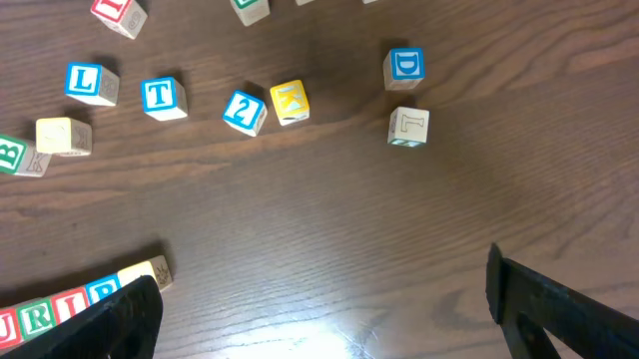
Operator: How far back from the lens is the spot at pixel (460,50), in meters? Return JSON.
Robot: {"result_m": 0.34}
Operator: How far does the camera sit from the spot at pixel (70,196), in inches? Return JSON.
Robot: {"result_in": 12}
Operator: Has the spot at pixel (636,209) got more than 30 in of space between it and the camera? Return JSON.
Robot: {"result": false}
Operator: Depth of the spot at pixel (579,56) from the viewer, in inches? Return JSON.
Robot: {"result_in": 14}
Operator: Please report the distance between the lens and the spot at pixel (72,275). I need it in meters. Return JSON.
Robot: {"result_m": 0.31}
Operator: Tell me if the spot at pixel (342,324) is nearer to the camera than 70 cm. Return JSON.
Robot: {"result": true}
